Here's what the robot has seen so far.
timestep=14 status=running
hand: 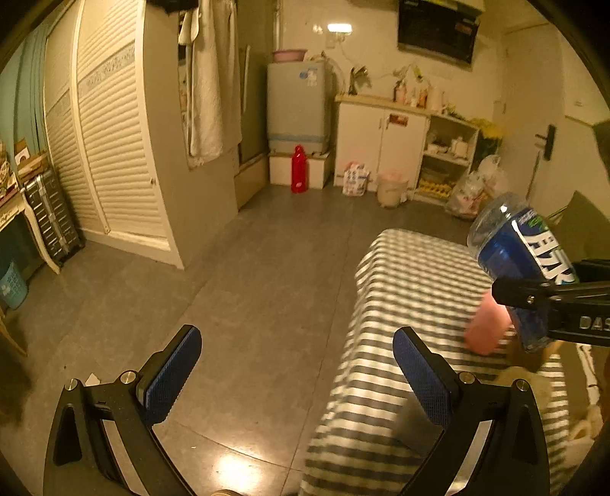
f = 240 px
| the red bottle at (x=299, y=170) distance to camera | 5.7 ft |
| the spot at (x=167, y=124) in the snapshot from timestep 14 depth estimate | 2.5 ft |
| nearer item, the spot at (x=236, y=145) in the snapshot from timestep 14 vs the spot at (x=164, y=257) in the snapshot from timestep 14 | the spot at (x=164, y=257) in the snapshot from timestep 14 |
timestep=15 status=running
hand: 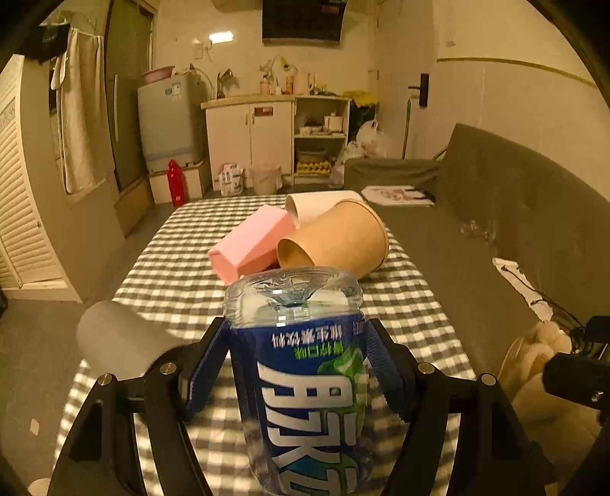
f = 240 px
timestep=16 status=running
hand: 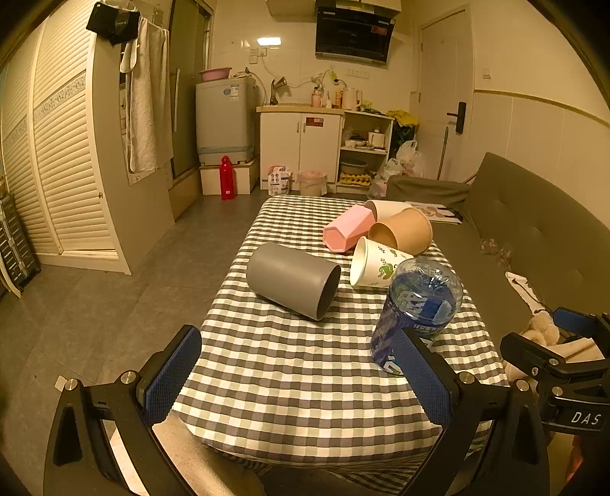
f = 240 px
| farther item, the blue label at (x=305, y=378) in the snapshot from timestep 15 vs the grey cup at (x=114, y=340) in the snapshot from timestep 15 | the grey cup |
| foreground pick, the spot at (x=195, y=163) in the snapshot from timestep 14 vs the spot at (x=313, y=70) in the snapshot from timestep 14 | the spot at (x=195, y=163) in the snapshot from timestep 14 |
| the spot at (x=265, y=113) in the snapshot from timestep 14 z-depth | 5.4 ft |
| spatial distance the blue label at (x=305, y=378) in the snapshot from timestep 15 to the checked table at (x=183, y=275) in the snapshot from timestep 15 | 0.8 ft |
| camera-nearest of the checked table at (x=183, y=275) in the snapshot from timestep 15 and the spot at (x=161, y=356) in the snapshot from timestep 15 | the spot at (x=161, y=356) in the snapshot from timestep 15 |
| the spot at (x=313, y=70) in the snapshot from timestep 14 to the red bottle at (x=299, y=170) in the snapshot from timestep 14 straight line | 2.7 ft |
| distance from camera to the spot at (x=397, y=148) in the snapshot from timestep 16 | 6.4 ft |
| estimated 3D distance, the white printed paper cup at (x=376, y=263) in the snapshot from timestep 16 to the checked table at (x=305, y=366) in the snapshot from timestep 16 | 0.5 ft |
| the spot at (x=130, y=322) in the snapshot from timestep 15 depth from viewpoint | 0.4 ft |
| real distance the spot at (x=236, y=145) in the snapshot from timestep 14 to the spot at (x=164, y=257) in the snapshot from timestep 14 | 2.7 ft |
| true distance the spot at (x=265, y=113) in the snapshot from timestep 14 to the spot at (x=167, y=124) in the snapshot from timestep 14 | 3.8 ft |
